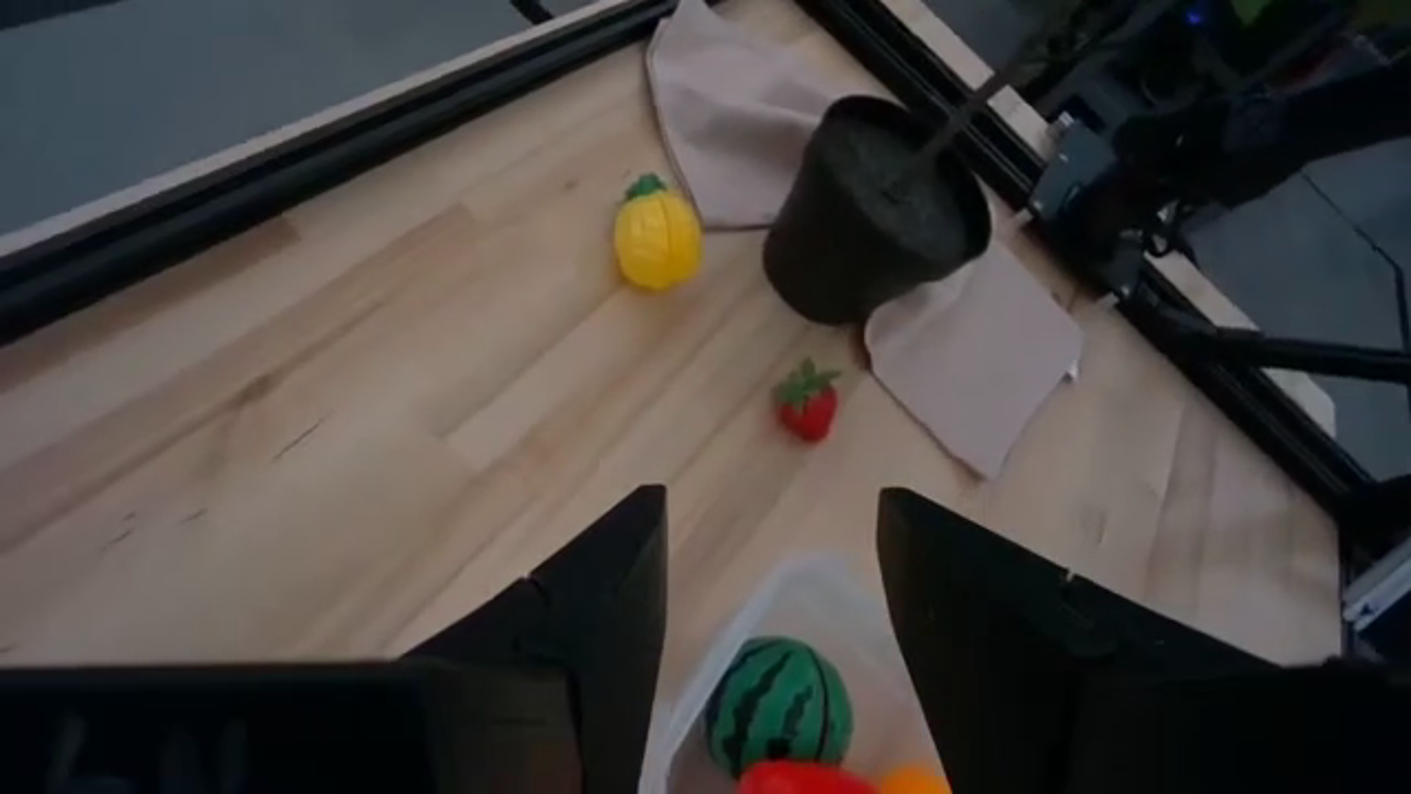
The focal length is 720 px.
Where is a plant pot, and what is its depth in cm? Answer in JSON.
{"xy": [860, 243], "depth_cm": 38.6}
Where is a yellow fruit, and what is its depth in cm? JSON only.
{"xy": [658, 228], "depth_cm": 38.2}
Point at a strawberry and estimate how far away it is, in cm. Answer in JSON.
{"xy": [805, 398], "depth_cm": 39.5}
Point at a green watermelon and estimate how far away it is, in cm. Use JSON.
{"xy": [777, 709], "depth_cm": 27.3}
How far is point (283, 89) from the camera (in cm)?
133.7
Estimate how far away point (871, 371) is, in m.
0.464
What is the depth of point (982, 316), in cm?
53.7
